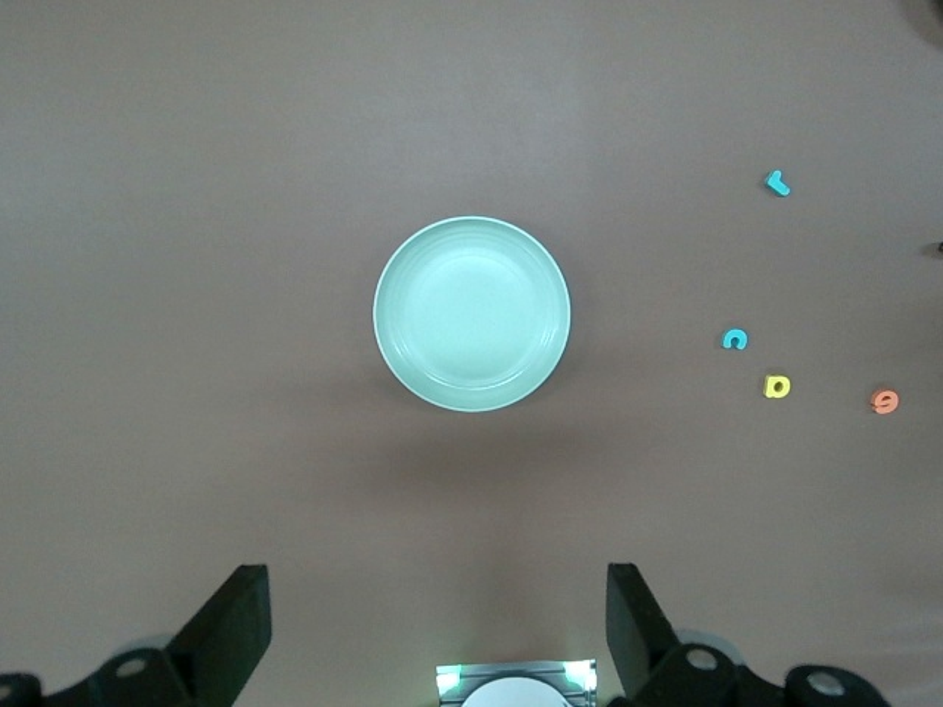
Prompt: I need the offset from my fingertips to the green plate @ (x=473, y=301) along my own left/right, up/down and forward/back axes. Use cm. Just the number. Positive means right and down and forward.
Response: +0.7, -8.5, +42.9

